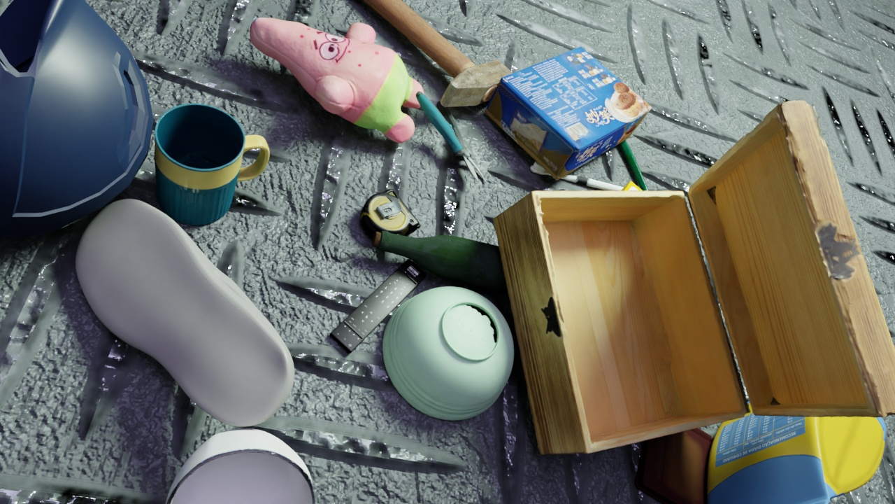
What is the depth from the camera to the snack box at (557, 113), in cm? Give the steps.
Edge pixels: (516, 71), (604, 153)
True size across the view ≈ 18.0 cm
Apparent size = sqrt((604 - 516)^2 + (153 - 71)^2) = 120 px
Focal length ≈ 640 px
Distance = focal length * true size / apparent size = 640 * 18.0 / 120 = 96.0 cm
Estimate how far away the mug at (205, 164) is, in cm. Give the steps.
Edge pixels: (202, 104), (202, 226)
True size across the view ≈ 12.7 cm
Apparent size = 226 - 104 = 122 px
Distance = focal length * true size / apparent size = 640 * 12.7 / 122 = 66.6 cm
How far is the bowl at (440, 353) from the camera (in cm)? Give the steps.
Edge pixels: (447, 286), (447, 420)
True size across the view ≈ 14.5 cm
Apparent size = 420 - 286 = 134 px
Distance = focal length * true size / apparent size = 640 * 14.5 / 134 = 69.3 cm
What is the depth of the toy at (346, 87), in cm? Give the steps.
Edge pixels: (263, 17), (403, 142)
True size across the view ≈ 23.7 cm
Apparent size = sqrt((403 - 263)^2 + (142 - 17)^2) = 188 px
Distance = focal length * true size / apparent size = 640 * 23.7 / 188 = 80.7 cm
